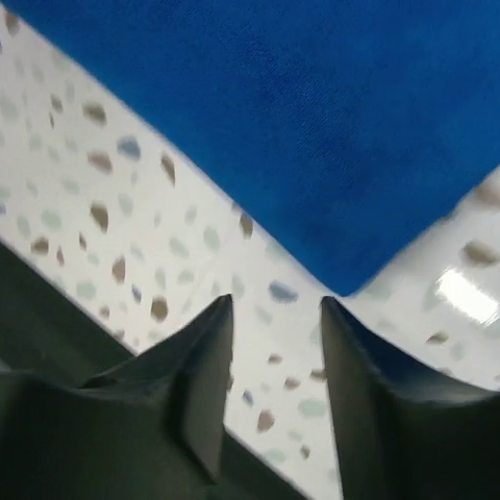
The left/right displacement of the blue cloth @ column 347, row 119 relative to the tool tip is 35 mm to the right.
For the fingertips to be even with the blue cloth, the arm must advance 103 mm.
